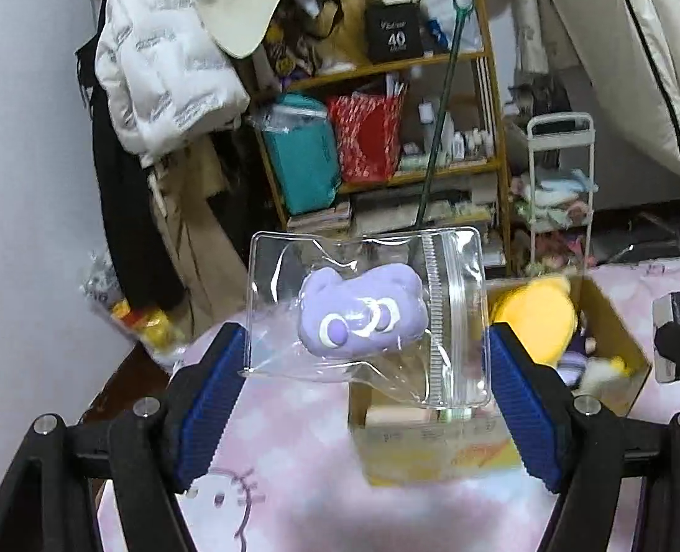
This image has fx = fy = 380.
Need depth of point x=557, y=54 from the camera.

92.5 cm

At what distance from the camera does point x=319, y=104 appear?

97.2 cm

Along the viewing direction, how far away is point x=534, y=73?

96.1 cm

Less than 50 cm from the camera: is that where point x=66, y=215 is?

no

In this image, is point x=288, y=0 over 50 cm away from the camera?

yes

